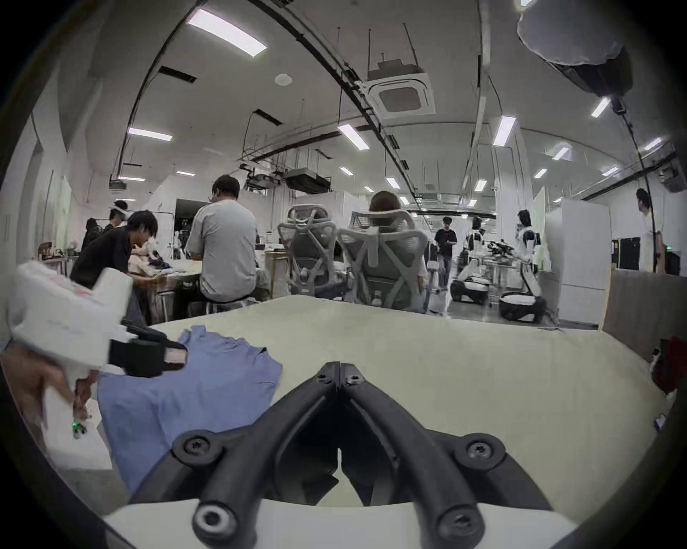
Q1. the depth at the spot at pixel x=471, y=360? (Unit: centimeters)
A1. 50.7

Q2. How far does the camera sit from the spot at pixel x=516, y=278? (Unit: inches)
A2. 100.2

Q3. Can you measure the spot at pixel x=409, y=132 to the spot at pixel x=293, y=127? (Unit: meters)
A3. 3.479

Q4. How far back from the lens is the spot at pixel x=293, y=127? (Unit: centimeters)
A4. 467.6

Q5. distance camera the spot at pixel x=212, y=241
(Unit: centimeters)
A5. 99.9

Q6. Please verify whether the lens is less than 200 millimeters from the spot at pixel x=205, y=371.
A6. No.

